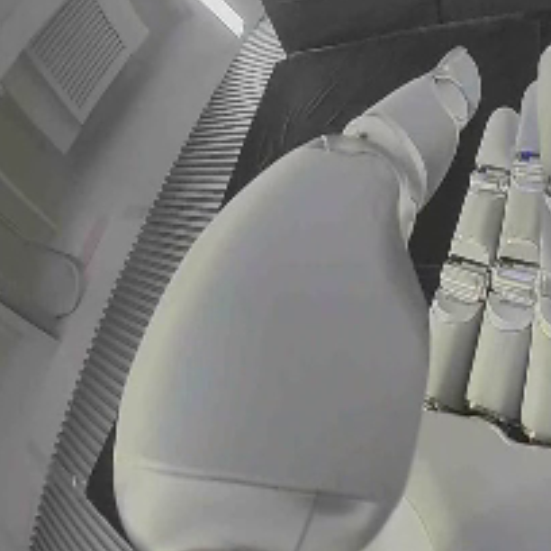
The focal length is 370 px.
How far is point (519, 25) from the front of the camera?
35.55 inches

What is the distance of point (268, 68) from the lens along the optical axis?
151.2 centimetres

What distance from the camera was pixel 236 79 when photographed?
162.1 cm

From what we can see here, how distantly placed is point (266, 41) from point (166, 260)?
95.8 centimetres

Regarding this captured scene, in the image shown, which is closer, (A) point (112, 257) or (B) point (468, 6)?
(B) point (468, 6)

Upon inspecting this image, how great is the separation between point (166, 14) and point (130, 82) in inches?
14.61

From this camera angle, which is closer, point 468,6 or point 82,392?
point 468,6

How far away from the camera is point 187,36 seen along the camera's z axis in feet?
6.36

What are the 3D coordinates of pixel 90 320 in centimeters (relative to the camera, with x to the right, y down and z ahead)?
(-76.6, 16.2, 147.7)

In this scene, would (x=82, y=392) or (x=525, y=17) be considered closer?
(x=525, y=17)

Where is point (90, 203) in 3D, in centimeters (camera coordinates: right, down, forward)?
(-85.9, -22.7, 162.3)

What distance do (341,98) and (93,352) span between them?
3.932 feet

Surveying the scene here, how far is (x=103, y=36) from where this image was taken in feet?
5.14

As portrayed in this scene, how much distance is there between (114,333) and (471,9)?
159.8cm

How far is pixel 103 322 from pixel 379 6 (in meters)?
1.41

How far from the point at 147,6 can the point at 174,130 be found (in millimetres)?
597

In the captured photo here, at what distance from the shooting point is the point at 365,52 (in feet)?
4.04

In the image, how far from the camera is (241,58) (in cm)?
169.0

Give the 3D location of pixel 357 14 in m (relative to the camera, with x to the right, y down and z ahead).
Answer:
(0.274, -0.781, 1.205)

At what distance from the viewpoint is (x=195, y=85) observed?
184.0 cm

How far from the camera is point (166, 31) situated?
1872 mm
